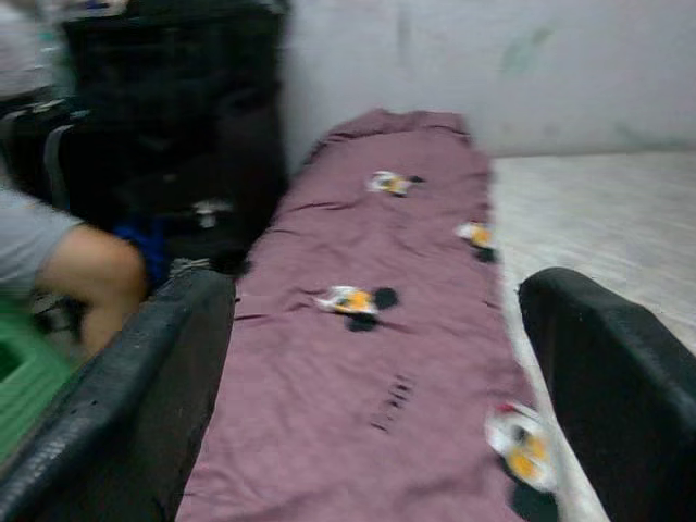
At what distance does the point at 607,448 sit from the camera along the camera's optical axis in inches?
2.82

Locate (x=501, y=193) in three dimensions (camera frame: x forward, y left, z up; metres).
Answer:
(1.058, -0.371, 0.152)

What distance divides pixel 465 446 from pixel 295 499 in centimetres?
18.3

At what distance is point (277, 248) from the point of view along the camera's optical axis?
35.71 inches

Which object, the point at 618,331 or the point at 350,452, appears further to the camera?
the point at 350,452

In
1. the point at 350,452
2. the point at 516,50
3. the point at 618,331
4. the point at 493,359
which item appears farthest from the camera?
the point at 516,50

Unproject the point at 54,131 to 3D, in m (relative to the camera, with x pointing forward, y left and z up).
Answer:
(1.067, 0.698, 0.302)

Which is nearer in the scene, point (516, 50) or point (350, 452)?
point (350, 452)

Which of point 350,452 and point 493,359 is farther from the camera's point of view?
point 493,359

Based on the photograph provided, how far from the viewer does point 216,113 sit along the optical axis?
100.5 cm

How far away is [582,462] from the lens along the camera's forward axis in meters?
0.080

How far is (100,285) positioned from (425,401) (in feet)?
2.113

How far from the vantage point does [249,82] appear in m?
1.016

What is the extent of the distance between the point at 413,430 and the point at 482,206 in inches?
23.38

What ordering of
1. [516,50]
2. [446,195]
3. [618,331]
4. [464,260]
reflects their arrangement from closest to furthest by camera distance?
[618,331], [464,260], [446,195], [516,50]

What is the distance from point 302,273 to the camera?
0.815 m

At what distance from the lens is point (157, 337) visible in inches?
2.66

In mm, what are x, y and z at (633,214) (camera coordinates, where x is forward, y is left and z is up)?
(900, -585, 86)

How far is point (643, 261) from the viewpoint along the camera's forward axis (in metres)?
0.764

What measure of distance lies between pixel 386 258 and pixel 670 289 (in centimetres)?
45.2

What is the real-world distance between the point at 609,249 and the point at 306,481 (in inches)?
26.37

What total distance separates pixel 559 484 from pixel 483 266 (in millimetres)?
391

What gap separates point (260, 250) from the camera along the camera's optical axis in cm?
91.7
